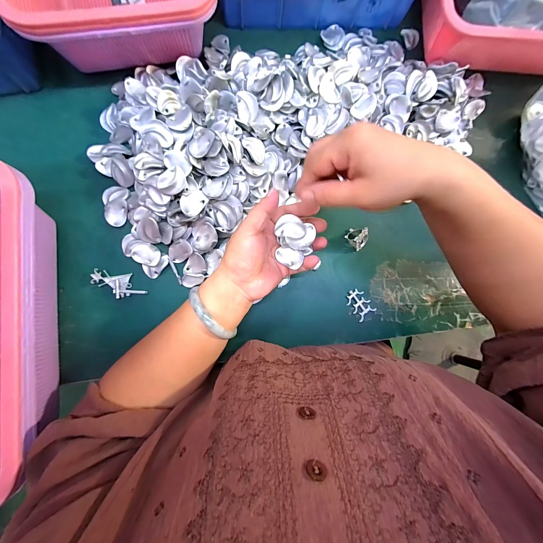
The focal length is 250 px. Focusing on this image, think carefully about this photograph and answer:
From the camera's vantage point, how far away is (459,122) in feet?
1.17

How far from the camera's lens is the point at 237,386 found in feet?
0.70

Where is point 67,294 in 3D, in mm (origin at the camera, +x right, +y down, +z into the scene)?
(-249, 28, 300)

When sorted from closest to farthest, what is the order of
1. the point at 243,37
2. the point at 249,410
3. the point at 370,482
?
the point at 370,482
the point at 249,410
the point at 243,37

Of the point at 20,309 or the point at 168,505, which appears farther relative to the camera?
the point at 20,309

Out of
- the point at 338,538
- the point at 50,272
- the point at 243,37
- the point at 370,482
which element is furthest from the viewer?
the point at 243,37

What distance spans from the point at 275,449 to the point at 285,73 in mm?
388

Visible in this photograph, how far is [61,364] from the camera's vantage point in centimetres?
28.6

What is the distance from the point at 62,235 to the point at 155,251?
113mm

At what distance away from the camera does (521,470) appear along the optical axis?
0.14m

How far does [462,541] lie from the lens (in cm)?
12.8

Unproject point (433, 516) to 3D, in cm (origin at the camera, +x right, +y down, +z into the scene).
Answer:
(9.1, 13.7, 13.7)

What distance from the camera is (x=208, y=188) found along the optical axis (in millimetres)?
288

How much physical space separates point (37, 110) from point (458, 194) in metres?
0.49

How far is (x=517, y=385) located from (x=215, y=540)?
0.25 meters

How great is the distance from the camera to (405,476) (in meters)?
0.15

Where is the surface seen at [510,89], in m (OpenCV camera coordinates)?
(0.355, -0.271, 0.365)

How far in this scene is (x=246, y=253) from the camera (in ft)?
0.77

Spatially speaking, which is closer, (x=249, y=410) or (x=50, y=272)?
(x=249, y=410)

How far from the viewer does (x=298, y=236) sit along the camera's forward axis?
270 millimetres

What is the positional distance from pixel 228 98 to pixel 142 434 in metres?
0.38

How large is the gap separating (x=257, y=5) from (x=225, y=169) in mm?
247
